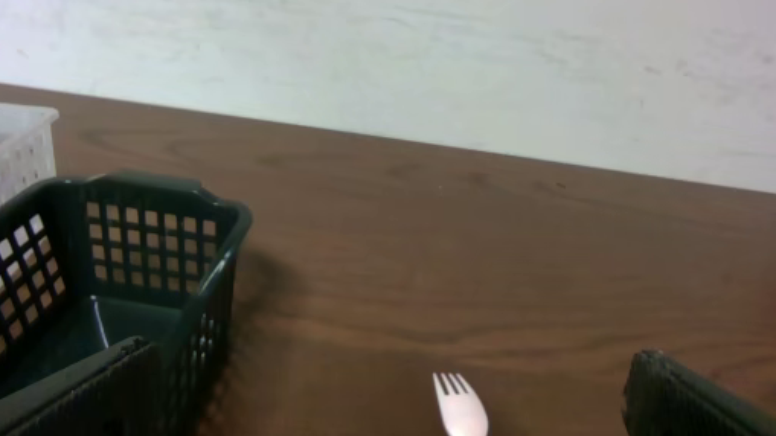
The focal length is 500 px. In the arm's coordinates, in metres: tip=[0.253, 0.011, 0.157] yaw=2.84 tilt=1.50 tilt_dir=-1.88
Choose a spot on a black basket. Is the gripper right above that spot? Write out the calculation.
Black basket: at (78, 288)
Where the gripper would land: below the image
Error right in the image ≈ -0.191 m
Error up in the image ≈ 0.183 m
Image right, in the arm's axes = (cos(yaw), sin(yaw)) = (cos(2.84), sin(2.84)) = (-0.955, 0.297)
Image up, in the arm's axes = (-sin(yaw), cos(yaw)) = (-0.297, -0.955)
Move = error right × image right + error up × image up = -0.191 × (-0.955, 0.297) + 0.183 × (-0.297, -0.955) = (0.128, -0.231) m
New position = tip + move = (0.253, 0.011) + (0.128, -0.231) = (0.381, -0.220) m
Distance to move = √(0.128² + (-0.231)²) = 0.264 m
Lined up (within 0.02 m)? 0.264 ≥ 0.02, so no
